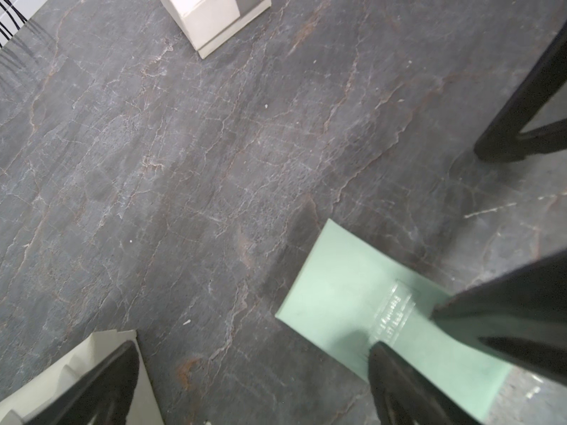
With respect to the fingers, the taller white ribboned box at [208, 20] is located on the left.
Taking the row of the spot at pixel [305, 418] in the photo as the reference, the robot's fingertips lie above it.
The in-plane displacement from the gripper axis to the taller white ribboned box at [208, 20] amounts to 3.5 cm to the left and 12.9 cm up.
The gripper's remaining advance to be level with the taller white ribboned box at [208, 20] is 16.2 cm.
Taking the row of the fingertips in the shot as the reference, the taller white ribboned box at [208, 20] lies above it.
